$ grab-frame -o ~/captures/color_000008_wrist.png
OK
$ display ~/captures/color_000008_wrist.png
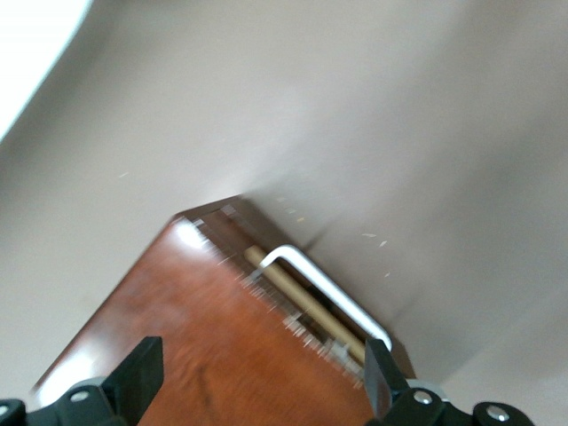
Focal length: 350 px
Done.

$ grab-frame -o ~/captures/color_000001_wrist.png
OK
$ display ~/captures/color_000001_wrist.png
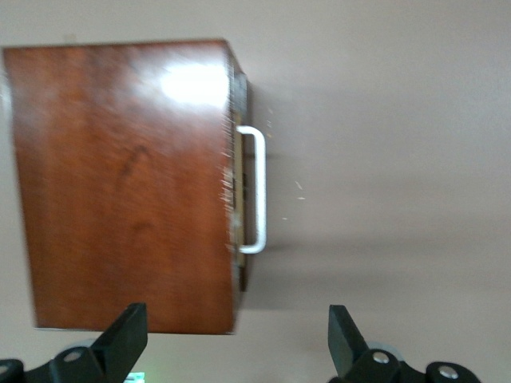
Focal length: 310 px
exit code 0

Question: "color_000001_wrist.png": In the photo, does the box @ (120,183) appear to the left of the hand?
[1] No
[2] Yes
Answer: 2

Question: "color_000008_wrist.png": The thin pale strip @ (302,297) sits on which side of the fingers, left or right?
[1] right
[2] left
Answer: 1

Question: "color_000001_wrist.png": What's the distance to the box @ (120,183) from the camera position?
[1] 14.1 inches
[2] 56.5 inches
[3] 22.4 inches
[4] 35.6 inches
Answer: 1

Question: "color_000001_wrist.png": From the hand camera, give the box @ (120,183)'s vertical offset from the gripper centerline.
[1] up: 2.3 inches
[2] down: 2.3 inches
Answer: 1

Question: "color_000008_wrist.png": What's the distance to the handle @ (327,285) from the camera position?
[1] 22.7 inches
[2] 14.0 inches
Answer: 2

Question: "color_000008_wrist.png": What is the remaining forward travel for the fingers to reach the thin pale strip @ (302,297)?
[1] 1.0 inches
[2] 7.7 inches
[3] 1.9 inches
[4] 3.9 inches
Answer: 2

